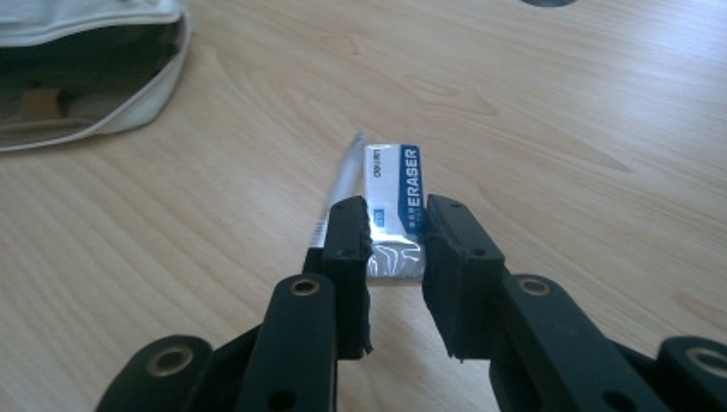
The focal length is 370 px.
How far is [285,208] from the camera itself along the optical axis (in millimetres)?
188

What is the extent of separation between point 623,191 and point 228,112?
0.218m

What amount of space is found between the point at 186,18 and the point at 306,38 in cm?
7.6

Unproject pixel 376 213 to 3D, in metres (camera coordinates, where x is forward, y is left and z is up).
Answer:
(0.092, -0.003, -0.002)

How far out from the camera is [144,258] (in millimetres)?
180

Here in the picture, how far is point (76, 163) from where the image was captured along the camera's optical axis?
215 millimetres

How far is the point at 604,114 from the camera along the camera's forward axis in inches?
8.04

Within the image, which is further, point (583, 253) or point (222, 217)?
point (222, 217)

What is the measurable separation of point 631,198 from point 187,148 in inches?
9.22

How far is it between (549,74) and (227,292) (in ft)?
0.711

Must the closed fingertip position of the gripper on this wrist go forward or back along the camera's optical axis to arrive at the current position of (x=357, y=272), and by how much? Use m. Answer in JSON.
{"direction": "back", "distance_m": 0.042}

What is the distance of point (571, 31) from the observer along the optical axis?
24.2 cm

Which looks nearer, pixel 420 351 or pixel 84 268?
pixel 420 351

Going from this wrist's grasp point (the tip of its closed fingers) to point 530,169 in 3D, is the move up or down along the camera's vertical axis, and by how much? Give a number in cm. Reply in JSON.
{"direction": "up", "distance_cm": 2.5}

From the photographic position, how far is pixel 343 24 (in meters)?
0.262

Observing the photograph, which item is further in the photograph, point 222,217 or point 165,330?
point 222,217

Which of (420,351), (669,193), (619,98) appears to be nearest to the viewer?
(420,351)

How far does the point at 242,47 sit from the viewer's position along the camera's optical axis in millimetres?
258

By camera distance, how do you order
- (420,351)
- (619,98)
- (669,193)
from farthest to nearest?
1. (619,98)
2. (669,193)
3. (420,351)

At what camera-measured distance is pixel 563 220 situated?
0.174 m

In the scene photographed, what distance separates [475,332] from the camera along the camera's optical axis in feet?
0.245

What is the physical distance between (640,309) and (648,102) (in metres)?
0.123

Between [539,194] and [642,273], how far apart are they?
0.053 metres

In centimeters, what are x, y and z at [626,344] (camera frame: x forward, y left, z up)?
(14.5, -10.4, -5.4)

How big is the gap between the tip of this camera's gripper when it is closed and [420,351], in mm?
66

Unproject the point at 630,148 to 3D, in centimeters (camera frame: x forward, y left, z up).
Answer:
(19.1, -13.8, 2.9)

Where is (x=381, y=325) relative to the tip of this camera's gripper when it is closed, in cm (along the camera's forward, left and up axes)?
(4.4, 0.1, -4.4)
